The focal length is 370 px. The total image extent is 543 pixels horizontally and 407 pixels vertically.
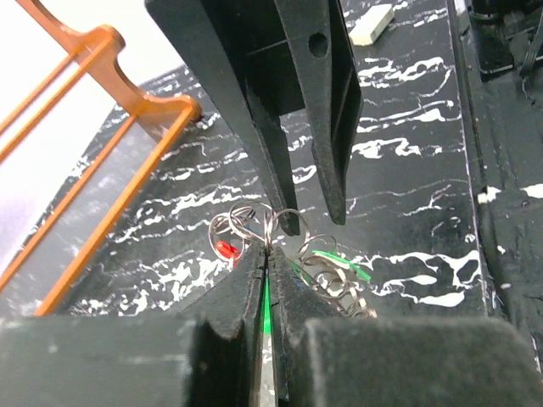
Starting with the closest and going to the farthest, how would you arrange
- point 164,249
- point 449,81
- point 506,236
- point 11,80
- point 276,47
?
1. point 276,47
2. point 506,236
3. point 449,81
4. point 164,249
5. point 11,80

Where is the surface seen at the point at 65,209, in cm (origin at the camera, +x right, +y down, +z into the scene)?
(-33.5, 1.0, 59.5)

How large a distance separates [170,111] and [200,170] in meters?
0.17

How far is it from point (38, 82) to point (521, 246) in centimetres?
81.7

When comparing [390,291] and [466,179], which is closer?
[390,291]

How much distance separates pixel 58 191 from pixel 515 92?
2.461ft

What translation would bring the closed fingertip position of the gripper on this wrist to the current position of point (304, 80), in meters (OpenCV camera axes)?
(0.016, -0.071, 0.005)

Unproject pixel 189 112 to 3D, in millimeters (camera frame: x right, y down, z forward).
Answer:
(-124, -138, 555)

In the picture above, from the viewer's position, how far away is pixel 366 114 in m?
0.38

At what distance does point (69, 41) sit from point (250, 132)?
52.7 cm

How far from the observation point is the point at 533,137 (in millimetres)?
275

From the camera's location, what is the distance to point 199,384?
0.122 ft

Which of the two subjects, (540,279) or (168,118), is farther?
(168,118)

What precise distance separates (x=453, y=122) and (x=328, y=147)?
209 mm

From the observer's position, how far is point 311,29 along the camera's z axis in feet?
0.48

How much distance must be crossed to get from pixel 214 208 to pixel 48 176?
1.580 ft

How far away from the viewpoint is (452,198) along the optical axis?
0.28 m

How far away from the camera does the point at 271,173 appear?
0.17m

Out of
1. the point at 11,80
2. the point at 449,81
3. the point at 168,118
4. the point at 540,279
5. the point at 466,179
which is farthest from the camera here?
the point at 11,80

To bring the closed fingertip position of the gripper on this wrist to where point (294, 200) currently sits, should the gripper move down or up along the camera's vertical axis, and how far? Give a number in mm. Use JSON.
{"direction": "up", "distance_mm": 21}

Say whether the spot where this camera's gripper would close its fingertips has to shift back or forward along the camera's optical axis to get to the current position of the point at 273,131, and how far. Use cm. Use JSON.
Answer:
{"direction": "forward", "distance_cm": 2.9}

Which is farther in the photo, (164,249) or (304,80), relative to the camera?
(164,249)

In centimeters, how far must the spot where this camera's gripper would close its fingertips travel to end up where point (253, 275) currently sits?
4.5

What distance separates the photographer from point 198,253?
0.38 metres

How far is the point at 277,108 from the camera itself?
0.18m

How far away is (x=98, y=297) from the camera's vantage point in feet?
1.40

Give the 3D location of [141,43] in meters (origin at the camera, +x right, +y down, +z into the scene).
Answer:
(-0.282, -0.346, 0.793)
